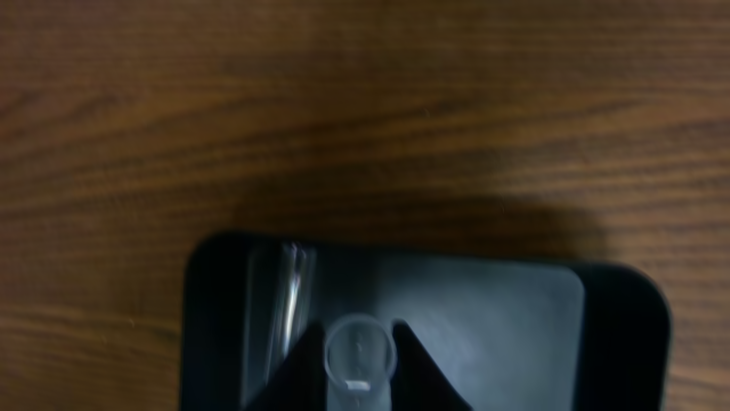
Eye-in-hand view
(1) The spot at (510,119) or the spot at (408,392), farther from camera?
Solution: The spot at (510,119) is further away.
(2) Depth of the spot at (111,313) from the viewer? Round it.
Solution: Somewhere near 21 centimeters.
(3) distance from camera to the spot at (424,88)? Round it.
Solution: The spot at (424,88) sits about 18 centimeters away.
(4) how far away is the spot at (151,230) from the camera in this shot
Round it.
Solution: Estimated at 20 centimeters.
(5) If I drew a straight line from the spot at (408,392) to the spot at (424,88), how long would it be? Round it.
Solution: That's roughly 15 centimeters.
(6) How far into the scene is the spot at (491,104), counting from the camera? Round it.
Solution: Looks like 18 centimeters.
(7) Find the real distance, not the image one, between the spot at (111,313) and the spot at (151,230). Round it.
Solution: It comes to 5 centimeters.
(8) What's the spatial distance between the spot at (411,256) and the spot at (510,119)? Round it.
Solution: My estimate is 8 centimeters.
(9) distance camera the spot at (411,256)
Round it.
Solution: Looks like 18 centimeters.
